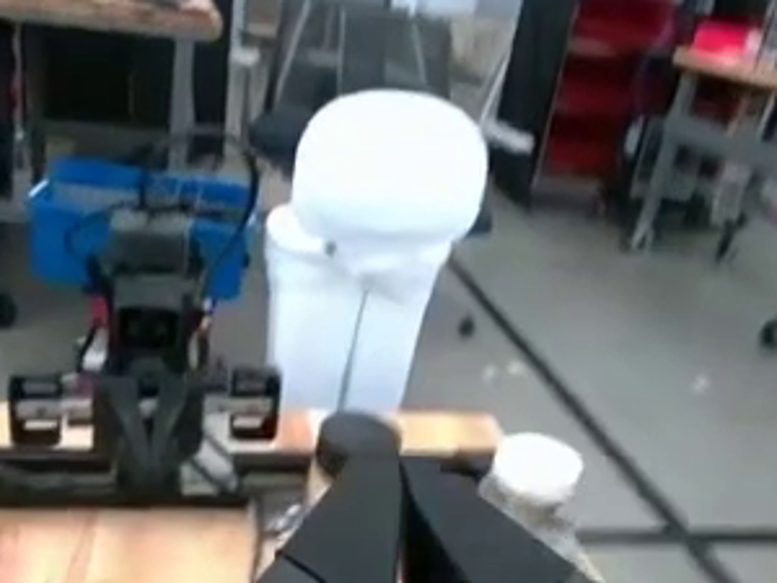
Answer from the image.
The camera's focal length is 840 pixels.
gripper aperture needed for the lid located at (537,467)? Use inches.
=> 1.7 inches
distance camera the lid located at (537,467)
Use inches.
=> 17.4 inches
